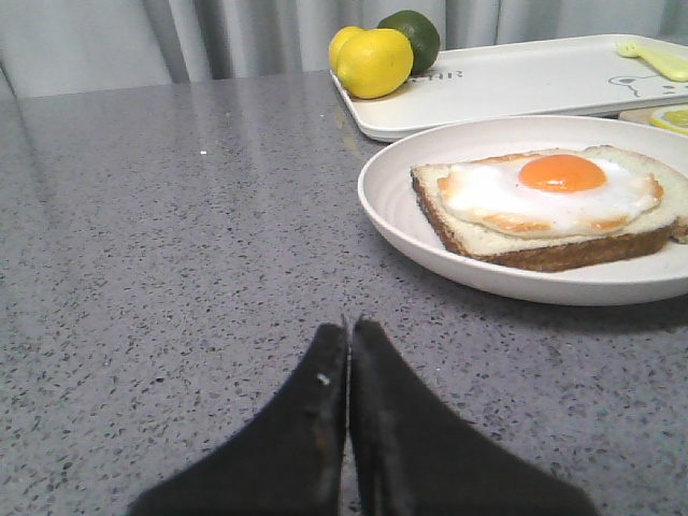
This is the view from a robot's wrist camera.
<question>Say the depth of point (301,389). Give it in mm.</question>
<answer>Roughly 89 millimetres.</answer>
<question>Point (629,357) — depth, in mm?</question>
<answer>Estimated at 194 millimetres.</answer>
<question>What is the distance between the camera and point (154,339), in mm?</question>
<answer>Close to 225 millimetres.</answer>
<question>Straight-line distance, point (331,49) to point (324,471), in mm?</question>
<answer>I get 554 millimetres.</answer>
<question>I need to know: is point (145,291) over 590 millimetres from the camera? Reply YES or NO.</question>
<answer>NO</answer>
